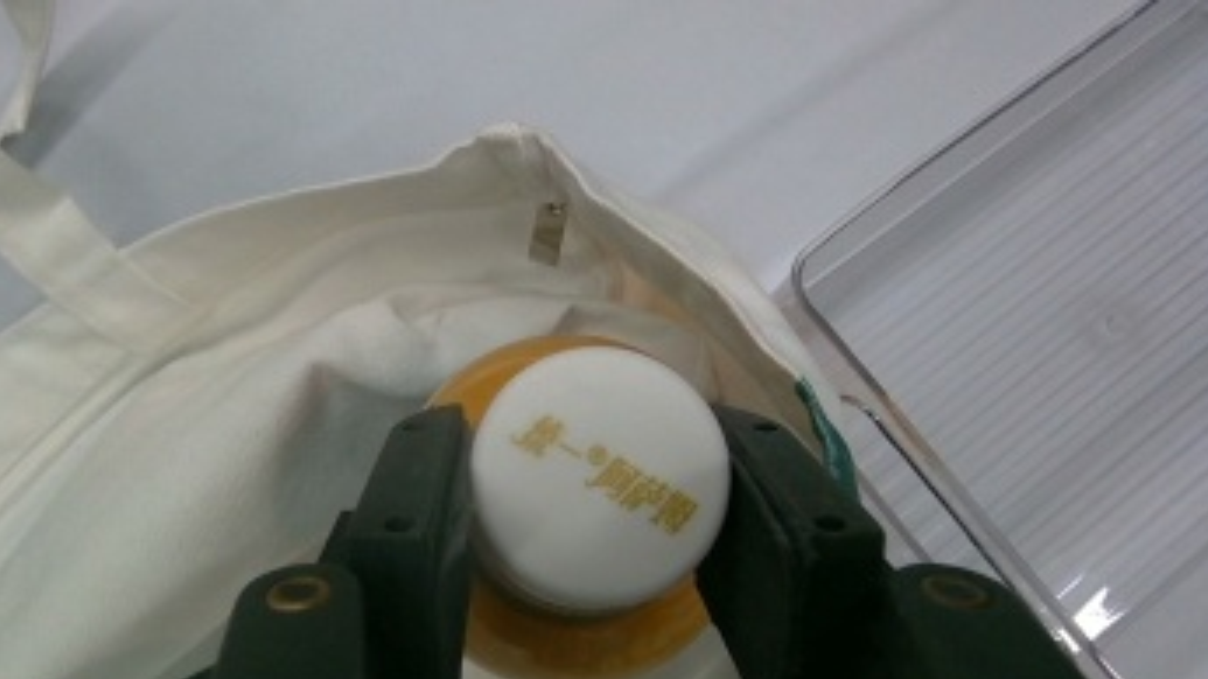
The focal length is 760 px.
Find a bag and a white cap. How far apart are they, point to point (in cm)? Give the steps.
Bag: pixel (131, 463), depth ~ 17.0 cm
White cap: pixel (600, 449), depth ~ 9.0 cm
Offset across the image ~ 9.6 cm
Depth offset = 17.0 - 9.0 = 8.0 cm
Straight-line distance = sqrt(offset across the image**2 + depth offset**2) = sqrt(9.6**2 + 8.0**2) = 12.5 cm
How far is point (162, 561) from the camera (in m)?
0.157
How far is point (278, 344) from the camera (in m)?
0.175
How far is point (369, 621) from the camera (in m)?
0.074
